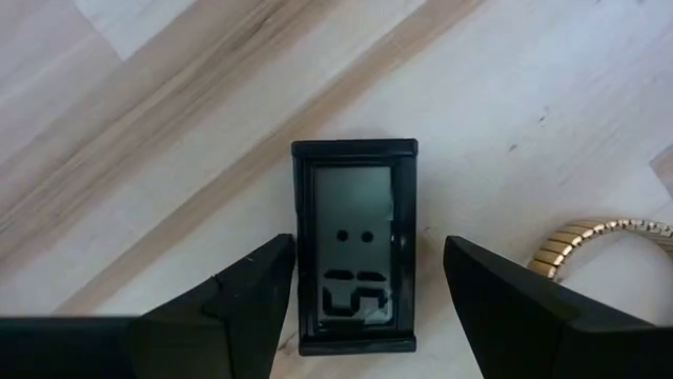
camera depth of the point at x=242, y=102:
10.0 cm
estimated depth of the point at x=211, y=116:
10.0 cm
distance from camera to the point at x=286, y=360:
11.0 cm
